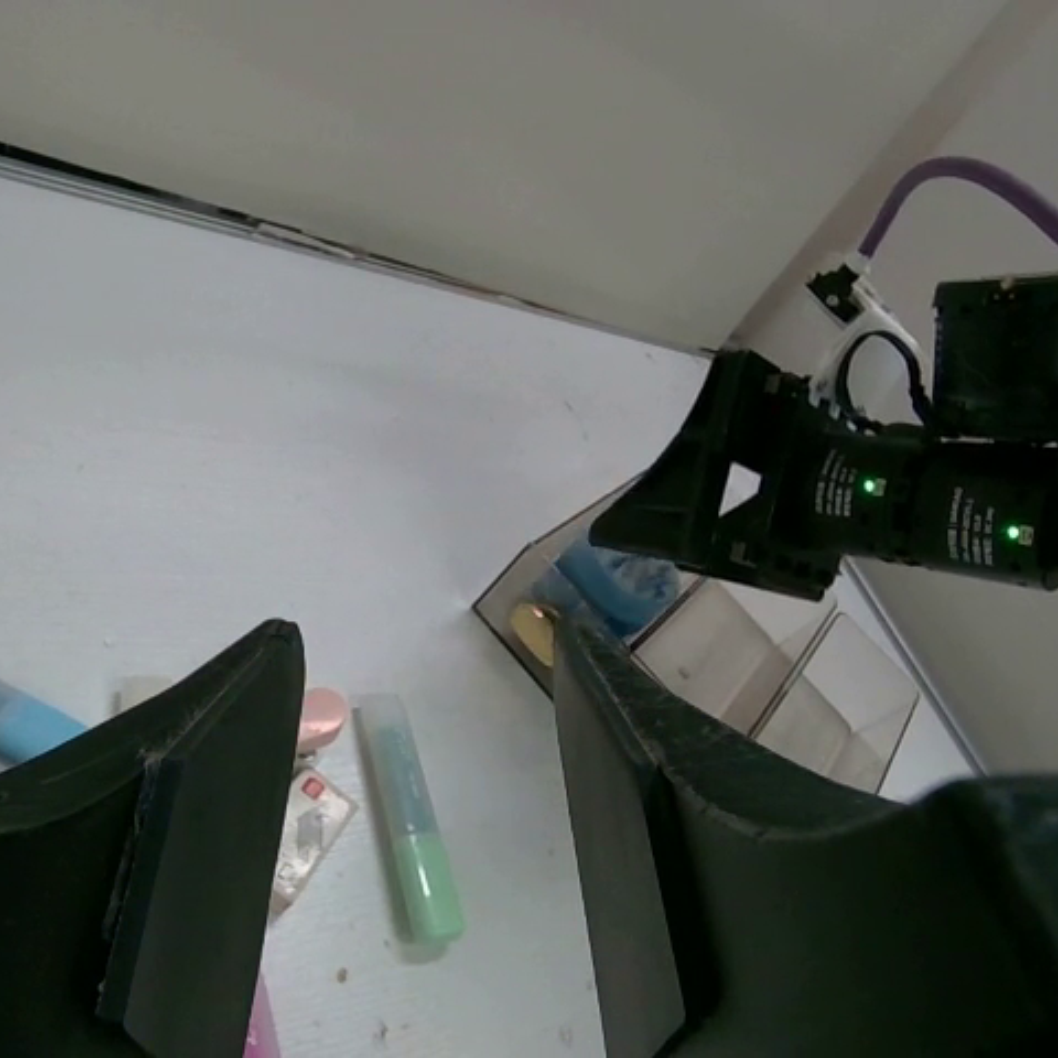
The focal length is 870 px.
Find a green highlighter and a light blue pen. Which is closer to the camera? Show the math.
Green highlighter: at (417, 847), depth ≈ 38.6 cm
Light blue pen: at (16, 726), depth ≈ 32.6 cm
Depths: 32.6 < 38.6
Closer: light blue pen
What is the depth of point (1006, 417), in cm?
31.6
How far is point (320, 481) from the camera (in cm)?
51.2
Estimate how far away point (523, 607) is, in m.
0.480
